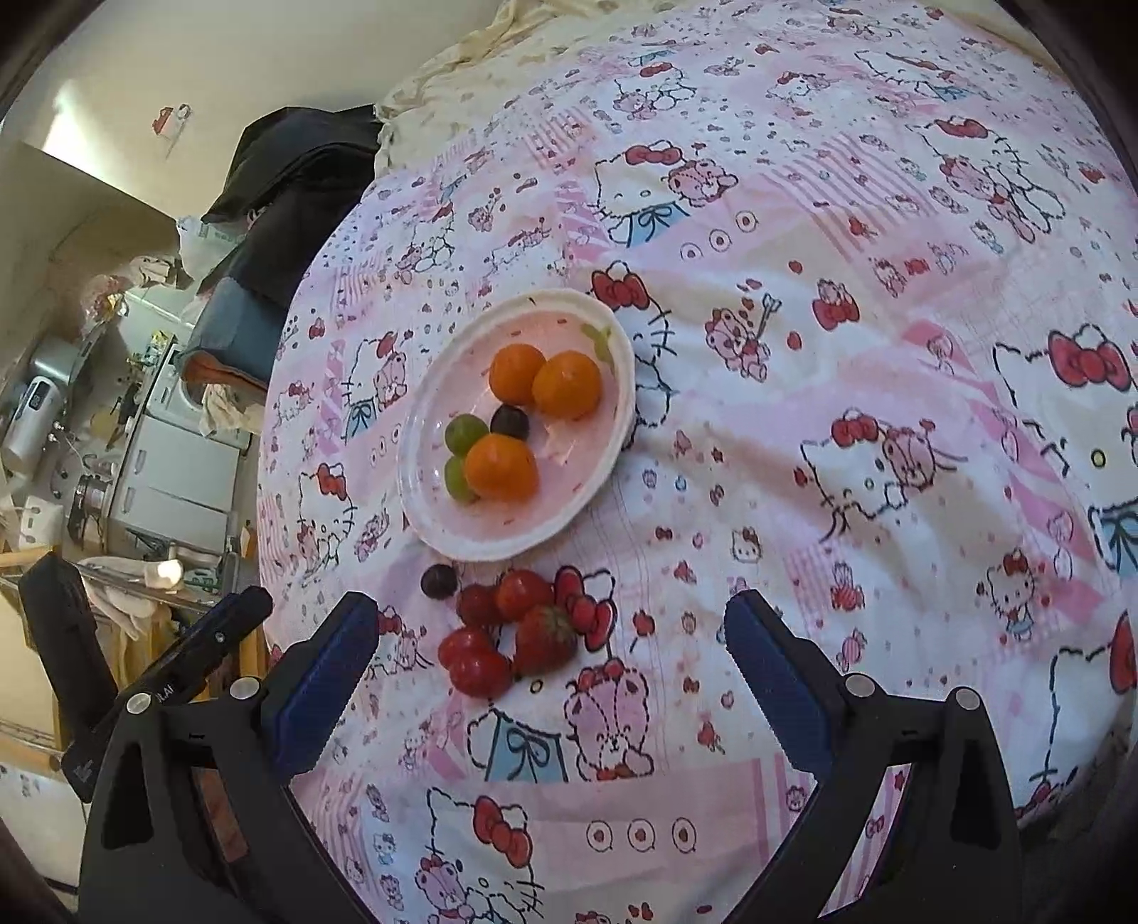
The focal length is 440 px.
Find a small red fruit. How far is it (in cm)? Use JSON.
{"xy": [523, 591], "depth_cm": 23.4}
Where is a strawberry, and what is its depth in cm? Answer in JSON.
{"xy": [543, 643], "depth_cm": 20.7}
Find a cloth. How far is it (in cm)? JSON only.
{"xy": [879, 322], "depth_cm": 16.9}
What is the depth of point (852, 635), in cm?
14.1
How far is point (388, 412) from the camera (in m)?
0.376
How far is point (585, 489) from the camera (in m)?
0.236
